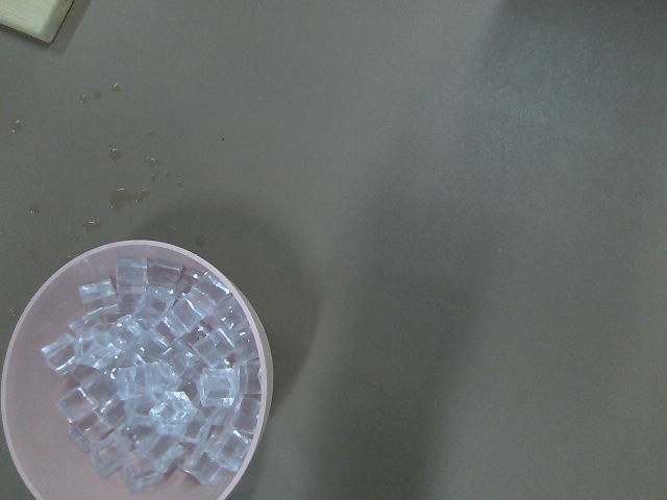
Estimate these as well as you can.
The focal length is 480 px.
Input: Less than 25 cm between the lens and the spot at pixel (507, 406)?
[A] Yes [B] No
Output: B
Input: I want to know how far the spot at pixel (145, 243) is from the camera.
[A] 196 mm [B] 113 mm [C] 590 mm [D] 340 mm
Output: D
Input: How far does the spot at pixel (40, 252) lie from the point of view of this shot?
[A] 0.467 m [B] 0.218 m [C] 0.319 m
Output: A
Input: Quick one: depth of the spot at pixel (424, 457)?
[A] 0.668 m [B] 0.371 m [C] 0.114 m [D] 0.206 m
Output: B
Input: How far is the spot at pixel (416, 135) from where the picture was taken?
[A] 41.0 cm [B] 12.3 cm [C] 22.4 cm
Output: A
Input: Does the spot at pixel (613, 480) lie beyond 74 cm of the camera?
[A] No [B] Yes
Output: A
